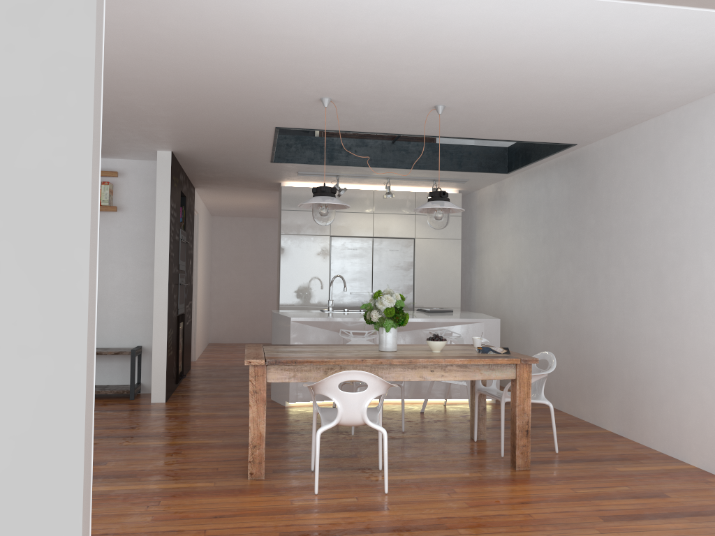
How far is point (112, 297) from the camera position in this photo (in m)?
6.60

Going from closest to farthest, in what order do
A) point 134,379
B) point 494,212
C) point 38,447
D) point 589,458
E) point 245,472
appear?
point 38,447 → point 245,472 → point 589,458 → point 134,379 → point 494,212

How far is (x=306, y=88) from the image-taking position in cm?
414

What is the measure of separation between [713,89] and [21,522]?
442cm

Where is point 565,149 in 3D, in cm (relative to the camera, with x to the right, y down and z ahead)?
(194, -111, 580)

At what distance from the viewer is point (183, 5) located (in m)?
2.93

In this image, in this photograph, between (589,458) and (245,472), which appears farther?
(589,458)

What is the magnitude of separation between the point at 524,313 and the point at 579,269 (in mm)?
1282

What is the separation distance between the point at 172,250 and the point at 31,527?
473 centimetres

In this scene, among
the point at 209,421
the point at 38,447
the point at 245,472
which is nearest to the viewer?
the point at 38,447

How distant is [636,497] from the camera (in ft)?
11.7

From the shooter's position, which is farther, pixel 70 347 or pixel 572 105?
pixel 572 105

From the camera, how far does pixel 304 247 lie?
792 centimetres

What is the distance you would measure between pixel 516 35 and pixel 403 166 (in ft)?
12.1

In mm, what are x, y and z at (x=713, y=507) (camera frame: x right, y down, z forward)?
(1972, 1323, 3425)

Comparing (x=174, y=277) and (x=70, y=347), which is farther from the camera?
(x=174, y=277)

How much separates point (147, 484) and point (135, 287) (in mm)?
3373

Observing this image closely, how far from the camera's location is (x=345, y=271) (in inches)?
316

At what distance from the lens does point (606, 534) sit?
302 centimetres

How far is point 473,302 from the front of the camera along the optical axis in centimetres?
849

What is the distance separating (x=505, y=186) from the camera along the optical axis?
7480mm

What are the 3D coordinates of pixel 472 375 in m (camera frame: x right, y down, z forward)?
(0.75, 0.70, 4.03)

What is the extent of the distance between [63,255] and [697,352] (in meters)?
4.01
